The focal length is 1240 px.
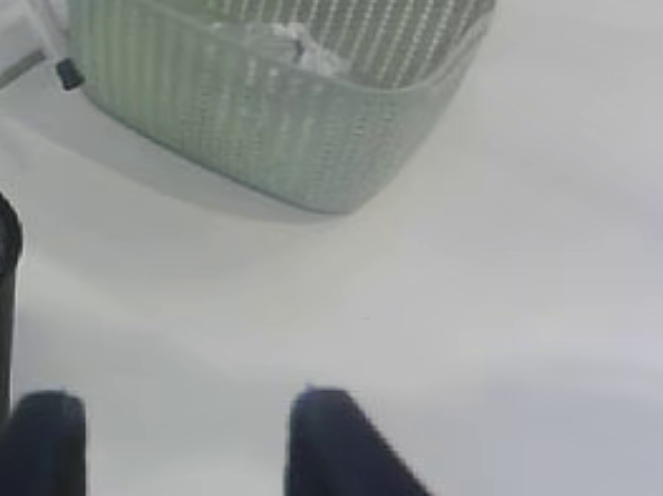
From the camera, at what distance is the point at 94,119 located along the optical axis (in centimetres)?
66.5

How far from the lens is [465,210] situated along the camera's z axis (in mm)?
673

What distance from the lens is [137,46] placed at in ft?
2.013

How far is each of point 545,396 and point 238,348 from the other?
140 millimetres

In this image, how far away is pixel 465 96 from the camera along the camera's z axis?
0.752 meters

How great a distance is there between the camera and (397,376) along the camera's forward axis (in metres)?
0.575

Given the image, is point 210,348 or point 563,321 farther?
point 563,321

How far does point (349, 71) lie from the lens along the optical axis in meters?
0.699

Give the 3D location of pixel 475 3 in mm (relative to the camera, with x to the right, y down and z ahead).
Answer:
(76, -131, 674)

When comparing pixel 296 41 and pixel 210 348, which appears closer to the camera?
pixel 210 348

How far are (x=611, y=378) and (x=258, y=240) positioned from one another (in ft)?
0.576

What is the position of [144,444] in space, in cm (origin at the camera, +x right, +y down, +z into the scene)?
(-7.7, 8.2, 51.6)

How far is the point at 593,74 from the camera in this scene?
797 millimetres

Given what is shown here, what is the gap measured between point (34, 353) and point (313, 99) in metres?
0.174

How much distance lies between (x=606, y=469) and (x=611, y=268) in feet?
0.436

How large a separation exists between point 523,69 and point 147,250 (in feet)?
0.987

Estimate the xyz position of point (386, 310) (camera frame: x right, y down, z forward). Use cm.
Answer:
(2.6, 3.0, 60.5)

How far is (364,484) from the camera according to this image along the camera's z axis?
100mm

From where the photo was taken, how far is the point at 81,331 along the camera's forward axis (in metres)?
0.554

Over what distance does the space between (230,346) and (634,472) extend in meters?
0.180
